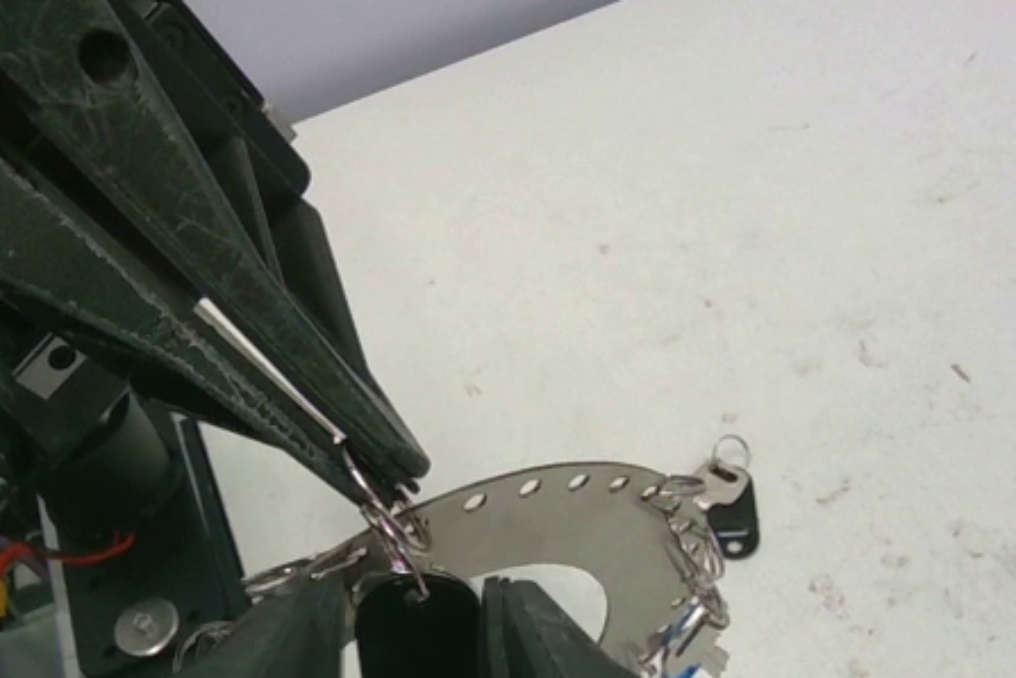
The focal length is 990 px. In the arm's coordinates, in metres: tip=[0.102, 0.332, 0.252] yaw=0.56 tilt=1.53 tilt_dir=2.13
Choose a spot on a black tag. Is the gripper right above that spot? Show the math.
Black tag: at (419, 633)
Going straight down, the gripper lands at: (436, 658)
Gap right in the picture ≈ -0.002 m
Gap up in the picture ≈ 0.004 m
Picture right, in the arm's axes = (cos(yaw), sin(yaw)) = (cos(0.56), sin(0.56)) = (0.847, 0.531)
Picture up, in the arm's axes = (-sin(yaw), cos(yaw)) = (-0.531, 0.847)
Move = gap right × picture right + gap up × picture up = -0.002 × (0.847, 0.531) + 0.004 × (-0.531, 0.847) = (-0.004, 0.002) m
Target = tip + move = (0.102, 0.332) + (-0.004, 0.002) = (0.098, 0.334) m
Length of the move = √((-0.004)² + 0.002²) = 0.004 m
Lined up (within 0.02 m)? 0.004 < 0.02, so yes
